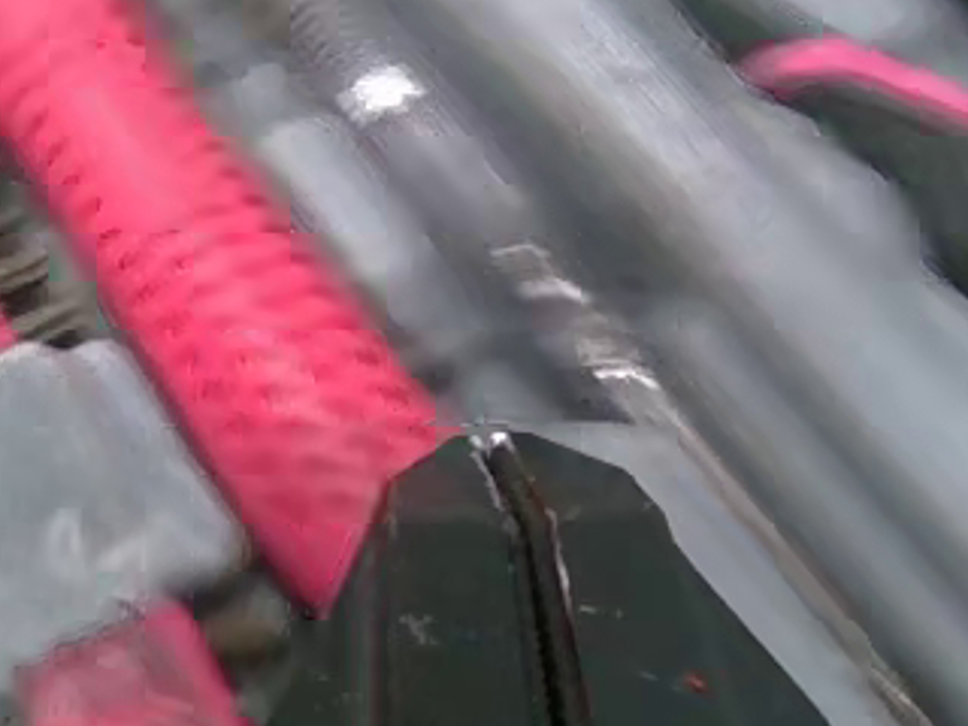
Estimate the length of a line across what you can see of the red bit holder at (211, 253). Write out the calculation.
Actual span ≈ 2.2 cm
Endpoints: (115, 318), (283, 206)
Span in the image = √((283 - 115)² + (318 - 206)²) = 202 px
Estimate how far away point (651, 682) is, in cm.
6.5
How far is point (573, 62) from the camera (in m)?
0.133
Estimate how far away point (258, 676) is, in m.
0.107
